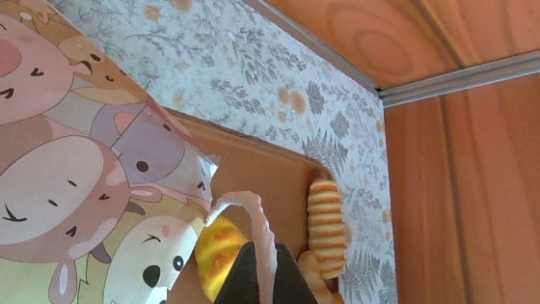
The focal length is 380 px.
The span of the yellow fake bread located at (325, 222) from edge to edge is 56 mm.
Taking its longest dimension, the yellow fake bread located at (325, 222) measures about 144 mm.
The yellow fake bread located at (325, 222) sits 559 mm from the camera.
